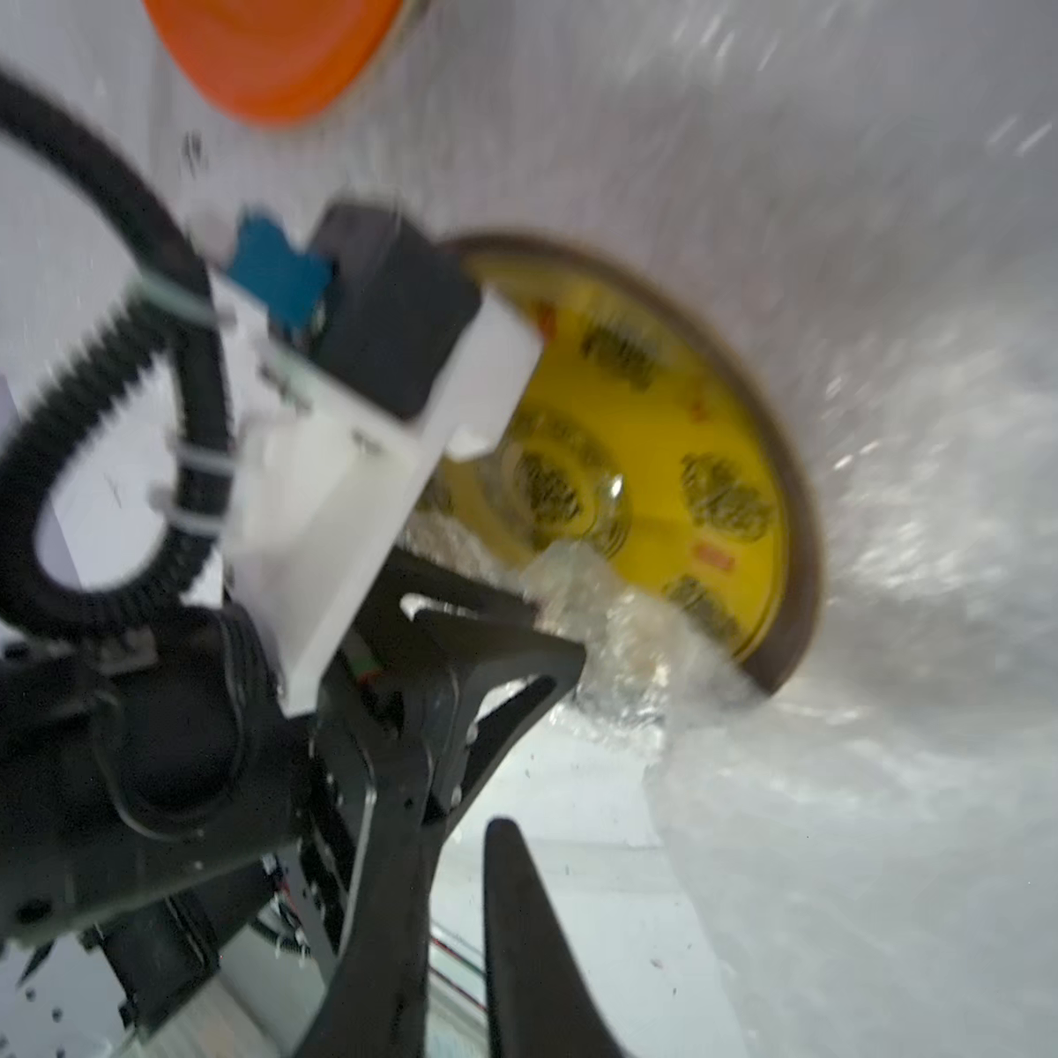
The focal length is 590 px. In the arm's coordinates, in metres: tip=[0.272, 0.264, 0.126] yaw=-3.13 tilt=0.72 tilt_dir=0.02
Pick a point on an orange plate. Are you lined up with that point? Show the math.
Orange plate: pixel (271, 55)
Going straight down, the gripper lands at: (706, 578)
Error right in the picture ≈ -0.159 m
Error up in the picture ≈ 0.127 m
Picture right, in the arm's axes = (cos(yaw), sin(yaw)) = (cos(-3.13), sin(-3.13)) = (-1.000, -0.012)
Picture up, in the arm's axes = (-sin(yaw), cos(yaw)) = (0.012, -1.000)
Move = error right × picture right + error up × picture up = -0.159 × (-1.000, -0.012) + 0.127 × (0.012, -1.000) = (0.161, -0.125) m
Goal = tip + move = (0.272, 0.264) + (0.161, -0.125) = (0.433, 0.139) m
Length of the move = √(0.161² + (-0.125)²) = 0.204 m
Lined up (within 0.02 m)? 0.204 ≥ 0.02, so no
